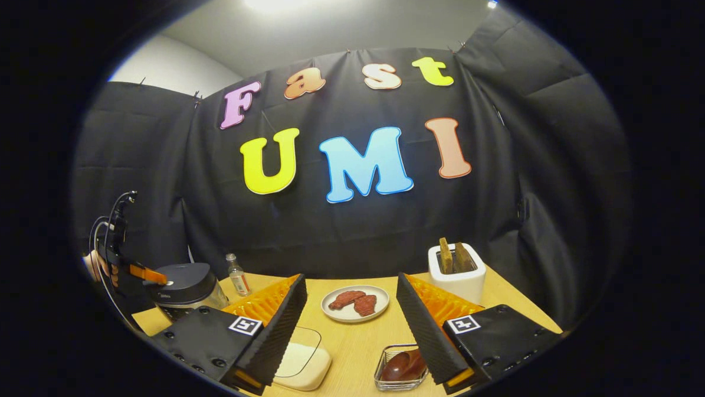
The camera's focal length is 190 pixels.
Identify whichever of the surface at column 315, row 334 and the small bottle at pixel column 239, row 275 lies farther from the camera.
the small bottle at pixel column 239, row 275

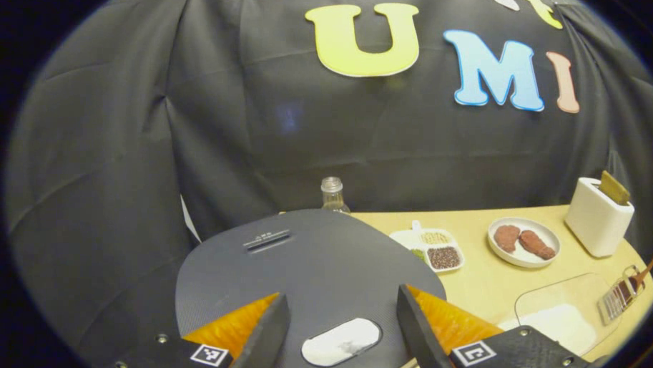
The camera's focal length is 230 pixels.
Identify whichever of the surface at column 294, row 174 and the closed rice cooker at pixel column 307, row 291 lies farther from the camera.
the surface at column 294, row 174

